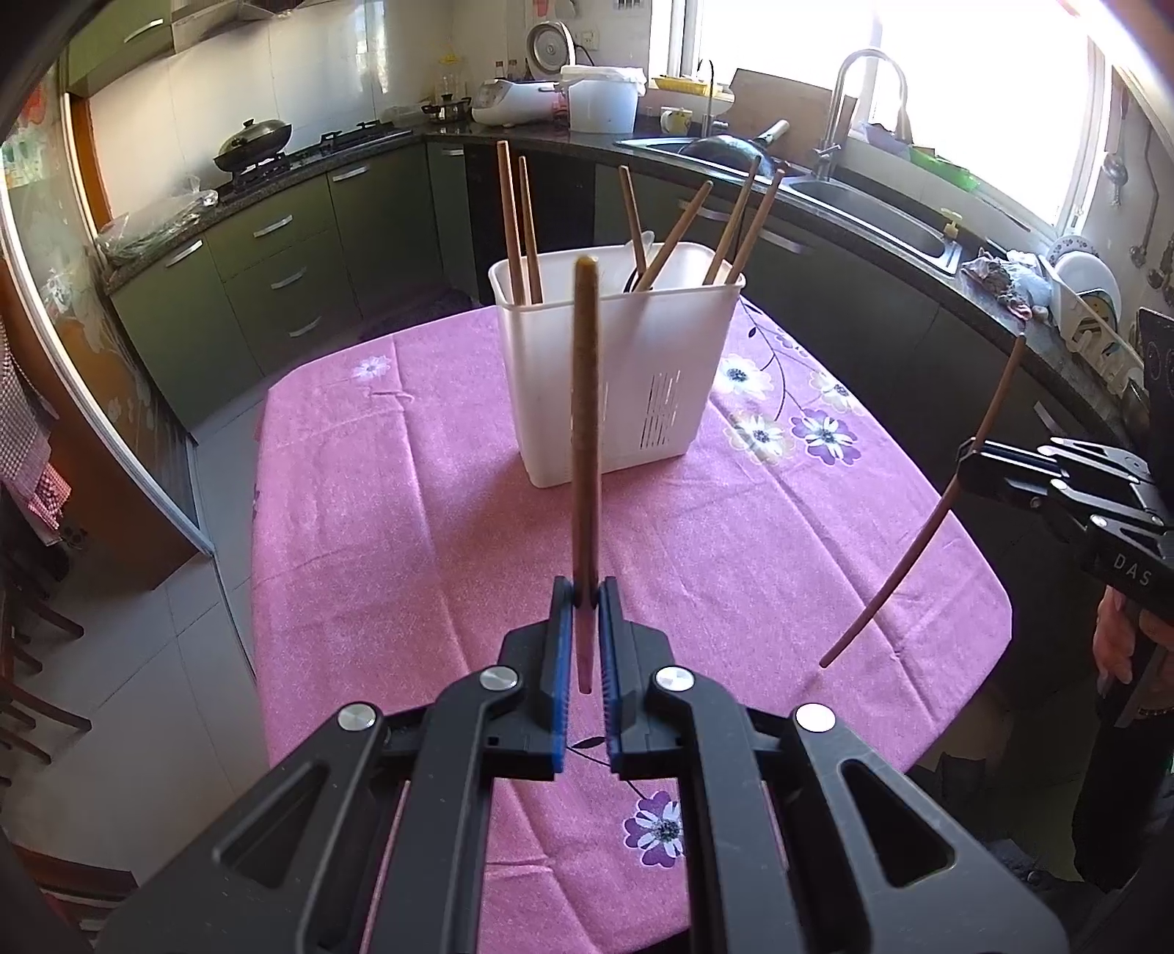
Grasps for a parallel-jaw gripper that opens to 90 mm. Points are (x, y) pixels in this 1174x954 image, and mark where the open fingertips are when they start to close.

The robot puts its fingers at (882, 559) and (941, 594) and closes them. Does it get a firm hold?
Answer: No

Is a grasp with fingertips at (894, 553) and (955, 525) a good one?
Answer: Yes

